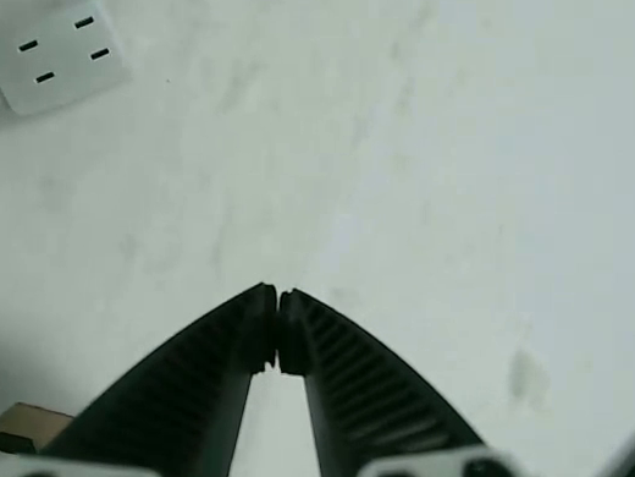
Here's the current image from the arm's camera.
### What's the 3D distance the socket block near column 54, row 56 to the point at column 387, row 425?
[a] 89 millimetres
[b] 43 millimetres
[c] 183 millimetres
[c]

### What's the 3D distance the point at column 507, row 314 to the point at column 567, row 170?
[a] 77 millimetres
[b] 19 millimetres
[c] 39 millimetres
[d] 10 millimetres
[a]

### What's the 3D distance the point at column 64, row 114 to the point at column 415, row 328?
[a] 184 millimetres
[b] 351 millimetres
[a]

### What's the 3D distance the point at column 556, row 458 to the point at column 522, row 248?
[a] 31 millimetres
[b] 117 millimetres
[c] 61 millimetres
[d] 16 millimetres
[b]

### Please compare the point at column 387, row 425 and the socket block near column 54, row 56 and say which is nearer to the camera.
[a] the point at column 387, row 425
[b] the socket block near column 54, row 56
[a]

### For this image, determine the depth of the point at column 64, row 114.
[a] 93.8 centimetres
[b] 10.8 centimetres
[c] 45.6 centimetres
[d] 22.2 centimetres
[d]

